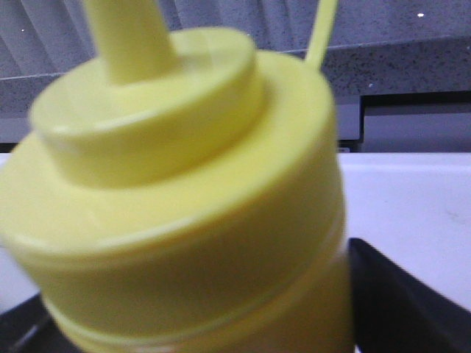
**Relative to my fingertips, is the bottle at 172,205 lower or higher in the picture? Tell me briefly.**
In the picture, the bottle at 172,205 appears higher than the fingertips.

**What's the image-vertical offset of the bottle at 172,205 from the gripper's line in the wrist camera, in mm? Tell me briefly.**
Moving 49 millimetres up aligns it.

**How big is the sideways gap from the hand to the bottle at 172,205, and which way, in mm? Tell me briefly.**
Estimate: 11 millimetres to the left.

